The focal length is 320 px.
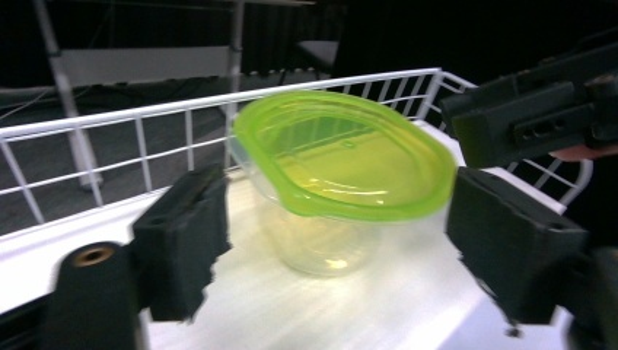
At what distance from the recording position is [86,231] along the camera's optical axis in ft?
0.513

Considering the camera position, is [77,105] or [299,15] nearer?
[77,105]

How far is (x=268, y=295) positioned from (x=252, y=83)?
216.4cm

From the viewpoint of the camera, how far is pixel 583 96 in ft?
0.361

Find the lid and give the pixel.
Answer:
(343, 155)

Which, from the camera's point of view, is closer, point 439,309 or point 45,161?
point 439,309

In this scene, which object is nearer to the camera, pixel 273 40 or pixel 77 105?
pixel 77 105

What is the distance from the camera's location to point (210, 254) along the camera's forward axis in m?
0.085

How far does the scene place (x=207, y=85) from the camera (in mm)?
2028

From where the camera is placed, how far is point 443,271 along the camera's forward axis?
0.182m

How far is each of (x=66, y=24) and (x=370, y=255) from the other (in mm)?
1857

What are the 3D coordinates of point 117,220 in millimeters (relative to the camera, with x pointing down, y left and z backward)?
(24, 100, -164)

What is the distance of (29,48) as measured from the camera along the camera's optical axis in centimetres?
149.2

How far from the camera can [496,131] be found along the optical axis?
0.393 ft

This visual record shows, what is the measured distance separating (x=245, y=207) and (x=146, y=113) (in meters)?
0.074

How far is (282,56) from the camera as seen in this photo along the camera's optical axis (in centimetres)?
229.5

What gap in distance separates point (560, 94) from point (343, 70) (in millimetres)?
1256

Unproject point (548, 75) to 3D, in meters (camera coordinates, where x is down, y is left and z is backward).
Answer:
(-0.050, -0.118, -0.155)
